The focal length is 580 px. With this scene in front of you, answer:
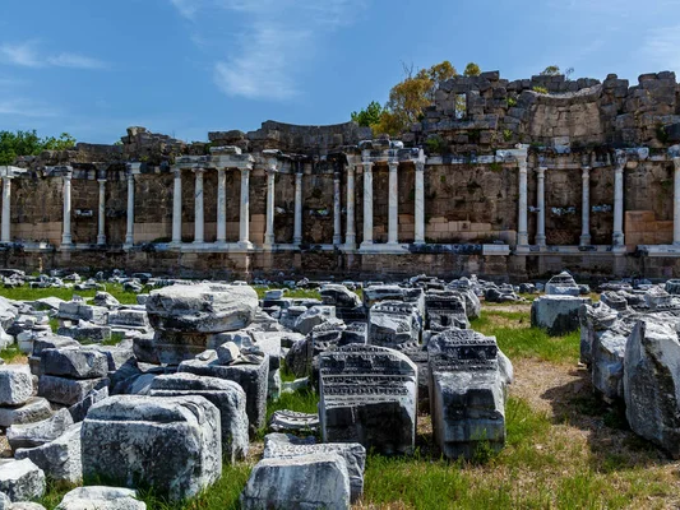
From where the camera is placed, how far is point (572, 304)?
1112 centimetres

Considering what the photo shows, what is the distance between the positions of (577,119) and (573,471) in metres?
21.4

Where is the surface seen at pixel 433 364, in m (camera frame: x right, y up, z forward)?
(0.93, -1.09, 5.78)

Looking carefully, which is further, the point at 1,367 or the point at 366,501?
the point at 1,367

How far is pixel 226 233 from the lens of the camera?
24.0 meters

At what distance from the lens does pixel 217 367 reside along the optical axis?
230 inches

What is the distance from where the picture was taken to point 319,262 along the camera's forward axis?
23.3 m

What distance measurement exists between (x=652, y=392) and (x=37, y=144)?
55565 millimetres

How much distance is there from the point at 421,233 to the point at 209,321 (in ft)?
47.7

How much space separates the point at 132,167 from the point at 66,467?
908 inches

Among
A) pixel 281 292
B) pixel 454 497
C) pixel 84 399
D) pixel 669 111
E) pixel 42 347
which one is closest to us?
pixel 454 497

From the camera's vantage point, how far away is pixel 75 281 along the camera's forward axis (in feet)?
72.4

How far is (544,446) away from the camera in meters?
5.31

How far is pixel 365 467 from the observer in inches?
183

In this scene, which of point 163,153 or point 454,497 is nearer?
point 454,497

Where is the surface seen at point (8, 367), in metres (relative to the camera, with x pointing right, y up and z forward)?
(-3.54, -1.21, 6.24)

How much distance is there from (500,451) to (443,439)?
520 mm

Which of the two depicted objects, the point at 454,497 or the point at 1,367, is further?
the point at 1,367

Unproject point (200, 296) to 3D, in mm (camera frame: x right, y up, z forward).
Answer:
(-1831, -546, 7657)

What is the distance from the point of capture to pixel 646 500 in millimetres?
4170

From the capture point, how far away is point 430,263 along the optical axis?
20.6m

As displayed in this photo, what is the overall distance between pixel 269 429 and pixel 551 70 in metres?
36.6

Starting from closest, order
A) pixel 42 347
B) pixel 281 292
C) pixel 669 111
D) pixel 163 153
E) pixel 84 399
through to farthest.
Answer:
pixel 84 399 < pixel 42 347 < pixel 281 292 < pixel 669 111 < pixel 163 153
